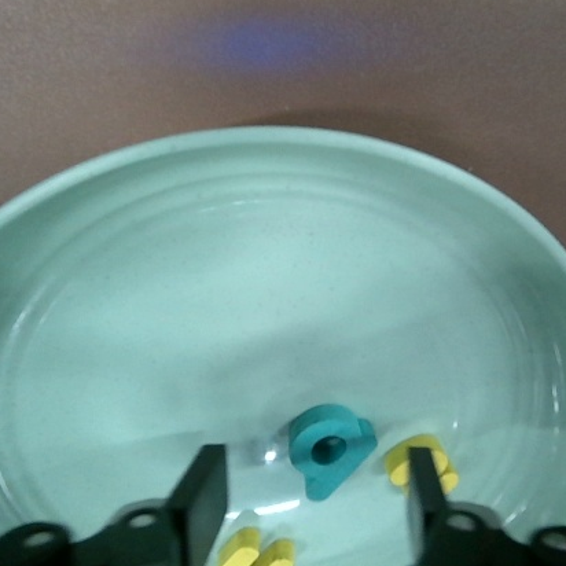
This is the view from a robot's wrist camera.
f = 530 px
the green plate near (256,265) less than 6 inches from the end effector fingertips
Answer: Yep
